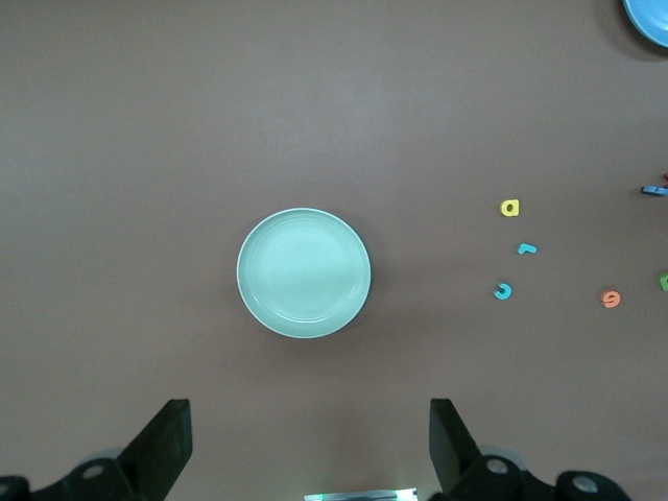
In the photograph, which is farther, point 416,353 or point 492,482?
point 416,353

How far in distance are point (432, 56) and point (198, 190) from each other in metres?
0.387

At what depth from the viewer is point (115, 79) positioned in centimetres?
57.5

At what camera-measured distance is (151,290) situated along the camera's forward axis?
631mm

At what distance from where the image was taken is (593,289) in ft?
2.031

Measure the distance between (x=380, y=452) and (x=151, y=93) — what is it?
66.5 centimetres

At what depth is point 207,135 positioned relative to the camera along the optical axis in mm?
587

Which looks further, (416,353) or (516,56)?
(416,353)

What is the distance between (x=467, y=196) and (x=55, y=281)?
648mm

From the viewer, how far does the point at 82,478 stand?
0.100 meters

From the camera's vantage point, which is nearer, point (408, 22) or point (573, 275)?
point (408, 22)

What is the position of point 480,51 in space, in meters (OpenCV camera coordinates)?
(0.200, -0.284, 0.560)

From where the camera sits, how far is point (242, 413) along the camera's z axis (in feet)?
2.189

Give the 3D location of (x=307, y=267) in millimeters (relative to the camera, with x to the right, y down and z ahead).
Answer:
(-45, 19, 616)

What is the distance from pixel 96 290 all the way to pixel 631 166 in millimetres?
832

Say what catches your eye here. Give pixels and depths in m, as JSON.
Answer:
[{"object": "green plate", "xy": [304, 271], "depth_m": 0.617}]

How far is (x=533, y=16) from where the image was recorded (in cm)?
55.0

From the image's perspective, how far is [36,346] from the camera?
651 millimetres
